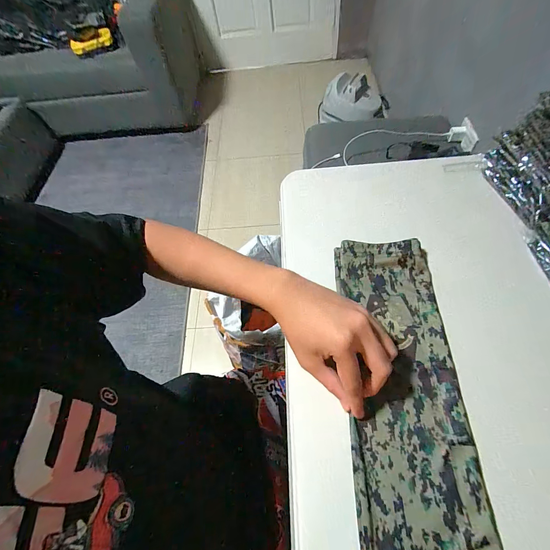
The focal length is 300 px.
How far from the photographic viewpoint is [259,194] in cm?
189.2

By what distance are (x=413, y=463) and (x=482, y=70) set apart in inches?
53.55

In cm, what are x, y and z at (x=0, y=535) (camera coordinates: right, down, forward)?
(-14.3, 13.6, 15.8)

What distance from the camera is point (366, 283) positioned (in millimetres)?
376

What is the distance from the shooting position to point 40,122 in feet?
6.007

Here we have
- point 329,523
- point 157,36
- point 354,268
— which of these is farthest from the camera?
point 157,36

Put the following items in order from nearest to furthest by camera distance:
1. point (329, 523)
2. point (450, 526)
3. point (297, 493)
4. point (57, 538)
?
point (57, 538), point (450, 526), point (329, 523), point (297, 493)

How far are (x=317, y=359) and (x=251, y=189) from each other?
170.7 cm

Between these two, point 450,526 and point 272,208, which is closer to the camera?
point 450,526

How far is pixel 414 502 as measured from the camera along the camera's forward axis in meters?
0.257

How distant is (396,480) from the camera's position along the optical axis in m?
0.267

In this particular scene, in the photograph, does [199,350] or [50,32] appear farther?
[50,32]

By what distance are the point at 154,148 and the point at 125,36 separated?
0.500 meters

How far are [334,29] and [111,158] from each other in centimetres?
174.9

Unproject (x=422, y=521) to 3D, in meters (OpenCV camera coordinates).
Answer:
(0.129, 0.216, 0.249)

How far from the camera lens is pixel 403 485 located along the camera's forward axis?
26.5 centimetres

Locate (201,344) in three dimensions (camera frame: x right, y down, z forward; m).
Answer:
(-0.284, 0.275, 1.176)

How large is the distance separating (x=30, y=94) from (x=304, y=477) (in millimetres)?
2241

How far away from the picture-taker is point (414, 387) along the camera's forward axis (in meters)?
0.308

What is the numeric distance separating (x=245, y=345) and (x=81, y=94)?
1.779 m

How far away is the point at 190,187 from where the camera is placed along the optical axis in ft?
5.713

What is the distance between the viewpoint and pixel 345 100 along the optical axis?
1396 millimetres

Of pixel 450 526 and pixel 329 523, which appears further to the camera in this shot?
pixel 329 523
